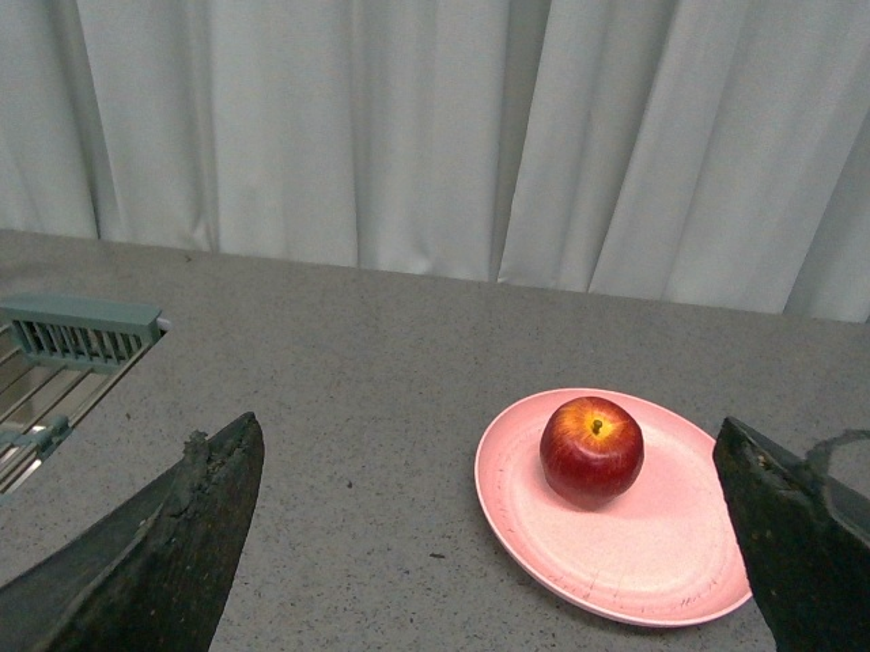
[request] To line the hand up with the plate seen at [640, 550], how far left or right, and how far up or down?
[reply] 14.5 cm to the right / 27.7 cm down
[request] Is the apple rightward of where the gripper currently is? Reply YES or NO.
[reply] YES
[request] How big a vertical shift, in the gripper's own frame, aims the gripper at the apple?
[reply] 20.9 cm down
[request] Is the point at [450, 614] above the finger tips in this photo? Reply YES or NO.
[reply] NO
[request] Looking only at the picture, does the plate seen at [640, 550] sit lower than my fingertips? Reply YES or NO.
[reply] YES
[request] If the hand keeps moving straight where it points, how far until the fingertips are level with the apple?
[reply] 22.6 cm
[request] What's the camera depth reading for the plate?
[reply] 40.5 cm
